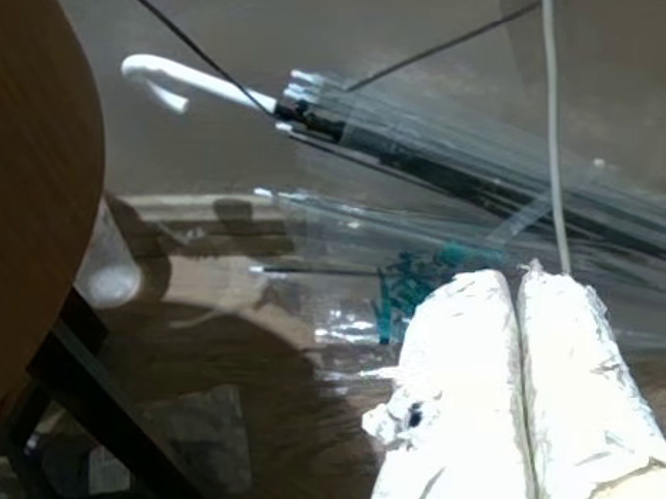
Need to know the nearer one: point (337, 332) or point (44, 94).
point (44, 94)
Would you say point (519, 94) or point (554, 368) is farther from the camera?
point (519, 94)
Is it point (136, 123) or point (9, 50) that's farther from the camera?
point (136, 123)
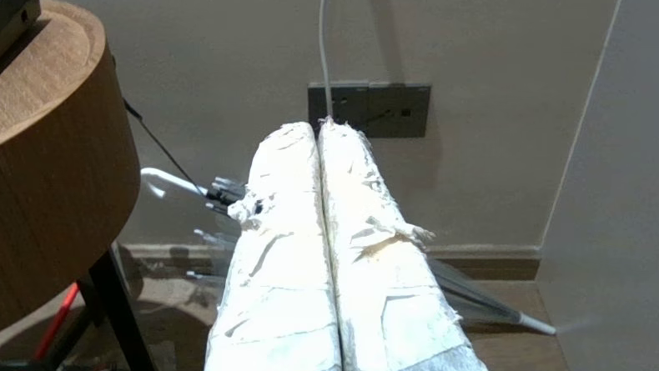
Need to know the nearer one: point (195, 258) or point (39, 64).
point (39, 64)
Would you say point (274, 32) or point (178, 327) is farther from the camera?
point (178, 327)
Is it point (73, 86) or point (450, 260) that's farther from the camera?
point (450, 260)
